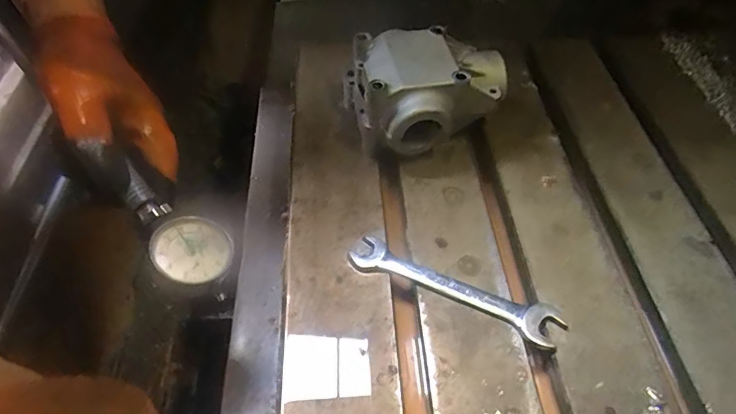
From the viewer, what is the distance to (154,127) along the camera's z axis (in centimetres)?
35.2

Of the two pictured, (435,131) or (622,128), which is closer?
(435,131)

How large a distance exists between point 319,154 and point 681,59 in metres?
0.474

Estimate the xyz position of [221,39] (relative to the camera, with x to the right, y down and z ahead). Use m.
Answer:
(-0.467, -0.535, 1.470)

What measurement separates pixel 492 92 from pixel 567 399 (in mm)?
285

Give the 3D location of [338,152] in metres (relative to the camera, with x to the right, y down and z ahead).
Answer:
(-0.032, -0.058, 0.493)

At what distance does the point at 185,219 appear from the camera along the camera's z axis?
1.101ft

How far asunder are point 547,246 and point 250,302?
292 millimetres

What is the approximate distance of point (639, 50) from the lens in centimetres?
62.9

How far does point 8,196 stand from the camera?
603 mm

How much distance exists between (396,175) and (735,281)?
305mm

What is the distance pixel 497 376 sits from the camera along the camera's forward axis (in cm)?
34.4

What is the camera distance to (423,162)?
19.07 inches

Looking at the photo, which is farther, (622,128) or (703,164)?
(622,128)

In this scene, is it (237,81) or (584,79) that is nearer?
(584,79)

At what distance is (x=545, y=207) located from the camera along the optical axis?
0.437 m

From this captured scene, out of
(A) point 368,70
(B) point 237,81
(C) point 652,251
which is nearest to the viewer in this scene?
(C) point 652,251

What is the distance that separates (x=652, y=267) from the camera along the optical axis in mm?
396

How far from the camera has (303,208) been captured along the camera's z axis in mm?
441

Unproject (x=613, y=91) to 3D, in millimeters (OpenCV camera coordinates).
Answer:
(301, -141, 564)

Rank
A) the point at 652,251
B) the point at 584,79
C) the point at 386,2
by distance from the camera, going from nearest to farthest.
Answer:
the point at 652,251 → the point at 584,79 → the point at 386,2

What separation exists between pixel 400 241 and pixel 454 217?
6.0cm

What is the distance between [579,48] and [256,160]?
46.1 cm
